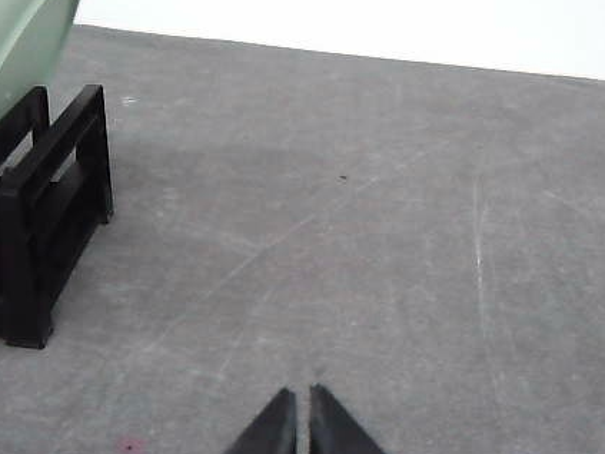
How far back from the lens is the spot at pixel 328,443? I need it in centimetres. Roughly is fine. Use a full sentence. The camera is separated from the spot at pixel 328,443 by 10 cm.
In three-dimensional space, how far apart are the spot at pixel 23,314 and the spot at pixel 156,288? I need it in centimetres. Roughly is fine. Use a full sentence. Going straight from the spot at pixel 23,314 to the spot at pixel 156,288 covers 7 cm.
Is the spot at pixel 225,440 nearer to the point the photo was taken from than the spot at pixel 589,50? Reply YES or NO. YES.
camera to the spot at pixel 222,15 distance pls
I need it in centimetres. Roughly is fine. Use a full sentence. The spot at pixel 222,15 lies at roughly 68 cm from the camera.
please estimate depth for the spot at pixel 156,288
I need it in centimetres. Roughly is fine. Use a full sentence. From the viewpoint of this photo, the spot at pixel 156,288 is 33 cm away.
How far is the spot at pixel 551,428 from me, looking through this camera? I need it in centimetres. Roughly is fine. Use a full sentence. The range from the camera to the spot at pixel 551,428 is 28 cm.
